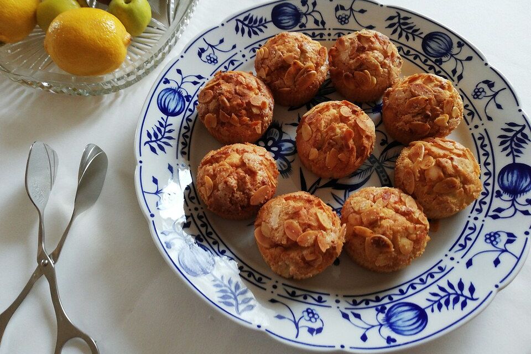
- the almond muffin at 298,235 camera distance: 43.9 cm
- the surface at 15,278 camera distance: 46.5 cm
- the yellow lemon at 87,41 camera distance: 50.3 cm
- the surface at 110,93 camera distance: 55.6 cm
